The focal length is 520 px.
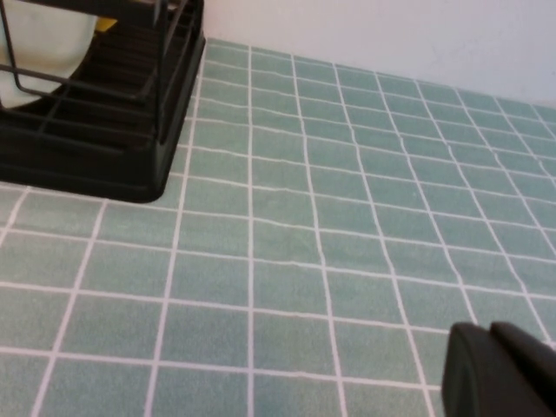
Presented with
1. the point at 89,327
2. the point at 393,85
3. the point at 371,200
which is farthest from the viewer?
the point at 393,85

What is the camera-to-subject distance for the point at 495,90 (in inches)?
22.07

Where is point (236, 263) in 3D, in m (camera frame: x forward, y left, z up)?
(0.309, 0.020, -0.029)

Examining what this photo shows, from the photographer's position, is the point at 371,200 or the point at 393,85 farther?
the point at 393,85

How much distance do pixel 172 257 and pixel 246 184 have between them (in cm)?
8.7

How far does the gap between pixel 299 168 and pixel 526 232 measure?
0.577 feet

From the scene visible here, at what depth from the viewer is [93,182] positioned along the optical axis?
318mm

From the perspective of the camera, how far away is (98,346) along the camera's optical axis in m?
0.253

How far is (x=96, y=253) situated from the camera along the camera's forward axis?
11.56 inches

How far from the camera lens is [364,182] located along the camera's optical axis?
1.308 ft

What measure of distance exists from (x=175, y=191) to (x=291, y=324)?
12.0 cm

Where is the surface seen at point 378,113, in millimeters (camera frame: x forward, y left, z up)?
(482, -98, 93)

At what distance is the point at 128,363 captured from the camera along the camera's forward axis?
0.818 feet

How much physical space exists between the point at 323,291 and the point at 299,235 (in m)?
0.046

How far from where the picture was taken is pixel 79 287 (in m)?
0.275

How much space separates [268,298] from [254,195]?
89 mm

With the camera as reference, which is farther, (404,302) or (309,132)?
(309,132)

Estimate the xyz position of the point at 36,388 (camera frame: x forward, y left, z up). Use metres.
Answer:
(0.231, 0.103, -0.076)

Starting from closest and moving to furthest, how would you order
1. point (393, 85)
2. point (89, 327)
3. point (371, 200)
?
point (89, 327) < point (371, 200) < point (393, 85)

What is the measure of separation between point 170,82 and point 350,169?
0.150m

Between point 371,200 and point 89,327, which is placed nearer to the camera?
point 89,327

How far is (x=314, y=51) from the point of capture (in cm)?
52.4

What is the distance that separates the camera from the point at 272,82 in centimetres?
47.7
